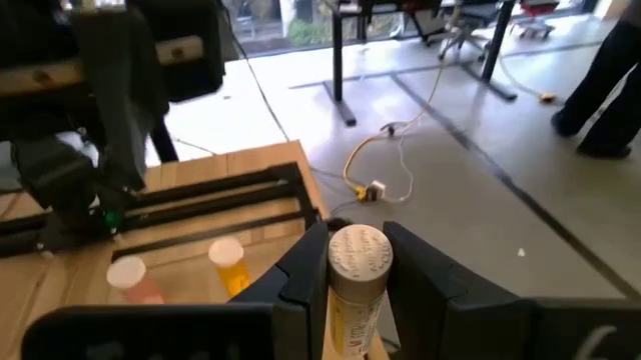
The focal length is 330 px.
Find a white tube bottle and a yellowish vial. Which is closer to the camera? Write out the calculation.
White tube bottle: at (359, 254), depth ≈ 8.7 cm
Yellowish vial: at (225, 250), depth ≈ 26.4 cm
Depths: 8.7 < 26.4
Closer: white tube bottle
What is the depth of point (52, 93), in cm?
15.0
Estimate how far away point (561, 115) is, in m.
2.25
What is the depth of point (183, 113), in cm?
257.3
